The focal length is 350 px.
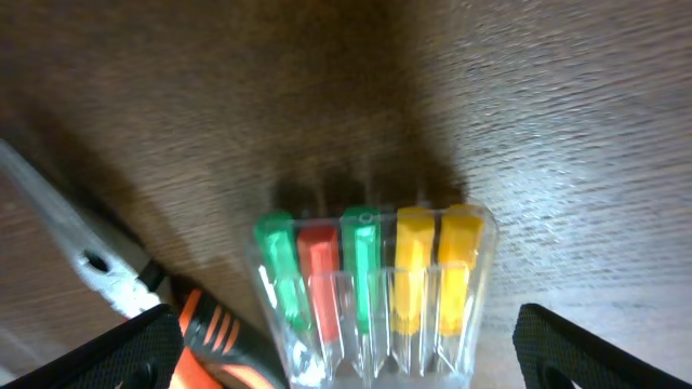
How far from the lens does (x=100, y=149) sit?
0.105m

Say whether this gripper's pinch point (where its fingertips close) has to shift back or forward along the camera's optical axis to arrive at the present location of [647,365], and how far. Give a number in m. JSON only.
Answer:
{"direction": "back", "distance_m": 0.033}

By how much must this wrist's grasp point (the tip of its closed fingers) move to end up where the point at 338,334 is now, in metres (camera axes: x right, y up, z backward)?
(-0.001, -0.013, -0.024)

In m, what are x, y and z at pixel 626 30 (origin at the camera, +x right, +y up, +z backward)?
(0.068, 0.039, -0.083)

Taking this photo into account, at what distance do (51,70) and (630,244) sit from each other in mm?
185

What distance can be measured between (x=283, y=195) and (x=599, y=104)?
93mm

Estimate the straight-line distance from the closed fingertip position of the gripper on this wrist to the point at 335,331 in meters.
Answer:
0.026

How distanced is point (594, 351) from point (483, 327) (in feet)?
0.277

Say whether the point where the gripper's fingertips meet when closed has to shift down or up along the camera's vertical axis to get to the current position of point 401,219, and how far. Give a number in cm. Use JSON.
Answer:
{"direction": "up", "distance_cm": 2.7}

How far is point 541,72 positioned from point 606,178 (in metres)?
0.042

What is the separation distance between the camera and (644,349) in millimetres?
150

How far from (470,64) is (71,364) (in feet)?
0.348

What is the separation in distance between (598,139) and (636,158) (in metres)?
0.014

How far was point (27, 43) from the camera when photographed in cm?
8.9

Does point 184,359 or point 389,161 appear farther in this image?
point 184,359

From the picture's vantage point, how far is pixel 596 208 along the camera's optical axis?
11.1cm

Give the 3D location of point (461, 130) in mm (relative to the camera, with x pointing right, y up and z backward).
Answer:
(33, 18, -98)

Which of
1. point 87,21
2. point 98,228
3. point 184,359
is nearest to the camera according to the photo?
point 87,21

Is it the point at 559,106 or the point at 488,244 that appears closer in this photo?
the point at 559,106

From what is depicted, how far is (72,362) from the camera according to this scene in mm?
63

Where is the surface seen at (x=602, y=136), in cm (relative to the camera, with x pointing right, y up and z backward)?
(7.3, 1.6, -9.8)

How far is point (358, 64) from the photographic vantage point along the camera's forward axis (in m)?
0.089

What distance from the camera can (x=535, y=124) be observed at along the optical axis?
0.097m

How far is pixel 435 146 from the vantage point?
3.98 inches

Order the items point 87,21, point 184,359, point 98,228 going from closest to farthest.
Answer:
point 87,21 < point 98,228 < point 184,359

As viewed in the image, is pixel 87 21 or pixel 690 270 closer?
pixel 87 21

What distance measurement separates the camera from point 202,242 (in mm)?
124
